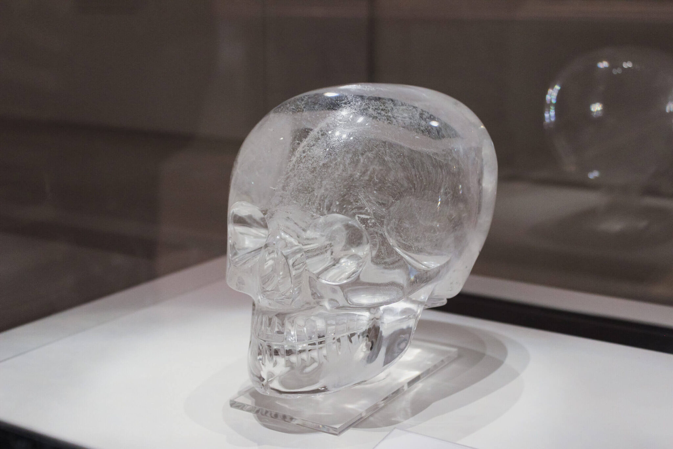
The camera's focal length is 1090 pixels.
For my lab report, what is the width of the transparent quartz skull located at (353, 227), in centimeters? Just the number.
13.5
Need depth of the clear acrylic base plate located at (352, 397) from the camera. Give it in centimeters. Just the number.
60.1
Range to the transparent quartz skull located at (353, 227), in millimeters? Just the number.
560
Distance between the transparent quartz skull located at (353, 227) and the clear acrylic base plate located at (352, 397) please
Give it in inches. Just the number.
4.0
